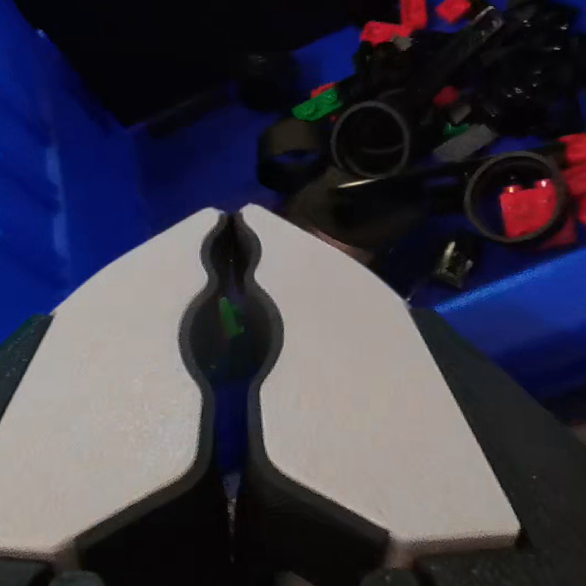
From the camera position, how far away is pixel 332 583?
75 mm

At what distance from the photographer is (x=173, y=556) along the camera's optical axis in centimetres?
7.4

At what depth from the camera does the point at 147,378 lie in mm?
83

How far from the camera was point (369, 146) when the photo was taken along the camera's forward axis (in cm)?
17.3

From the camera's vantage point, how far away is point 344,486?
0.072m

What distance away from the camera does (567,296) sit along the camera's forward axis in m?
0.113

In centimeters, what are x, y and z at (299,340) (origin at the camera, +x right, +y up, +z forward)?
(0.0, -0.7, 9.1)

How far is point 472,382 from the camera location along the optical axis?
0.284ft

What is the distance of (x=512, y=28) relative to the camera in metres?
0.181

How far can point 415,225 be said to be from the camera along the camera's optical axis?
0.168 metres
